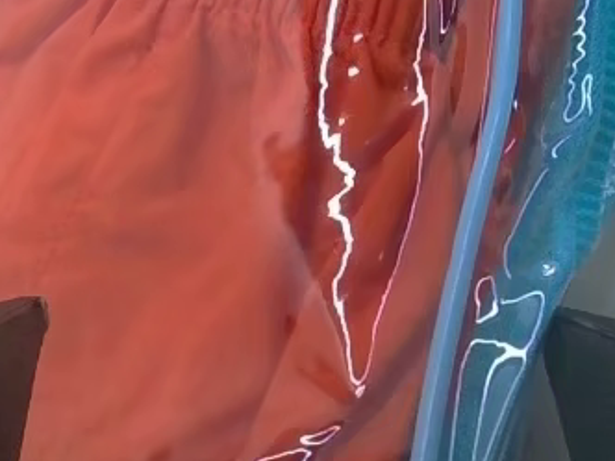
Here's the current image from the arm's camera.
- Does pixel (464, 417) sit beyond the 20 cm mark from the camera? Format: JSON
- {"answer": false}
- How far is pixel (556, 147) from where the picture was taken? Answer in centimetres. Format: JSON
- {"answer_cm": 10.3}
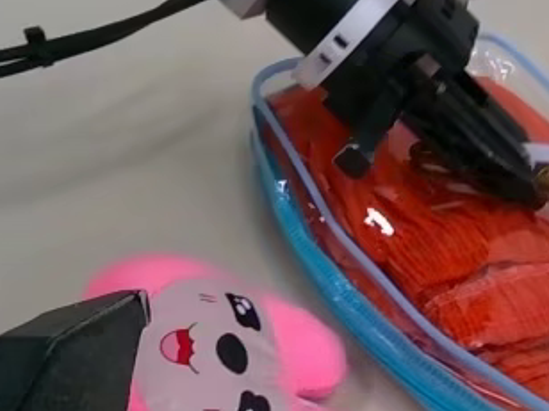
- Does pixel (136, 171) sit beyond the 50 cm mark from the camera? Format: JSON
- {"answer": false}
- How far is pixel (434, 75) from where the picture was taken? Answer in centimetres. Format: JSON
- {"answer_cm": 26.7}
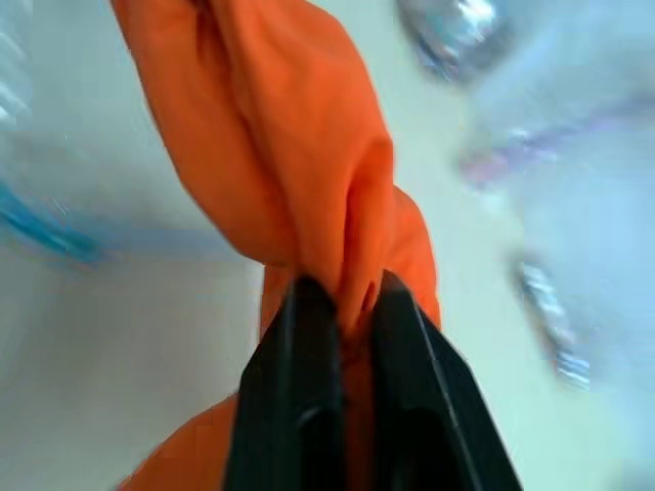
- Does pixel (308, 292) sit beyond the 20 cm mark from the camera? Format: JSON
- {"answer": false}
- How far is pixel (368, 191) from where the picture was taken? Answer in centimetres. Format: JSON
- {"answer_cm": 7.4}
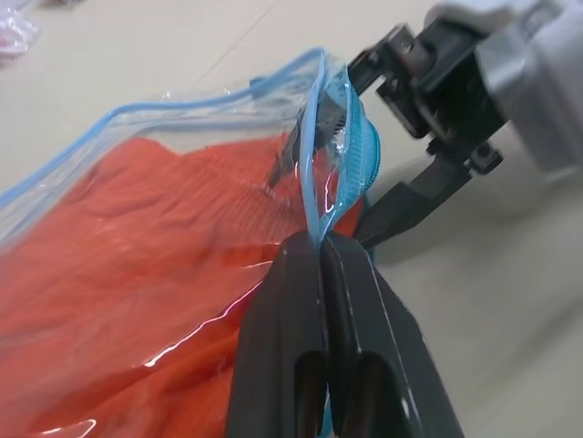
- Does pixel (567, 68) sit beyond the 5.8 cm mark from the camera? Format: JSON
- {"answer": true}
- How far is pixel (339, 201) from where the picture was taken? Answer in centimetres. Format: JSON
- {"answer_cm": 10.2}
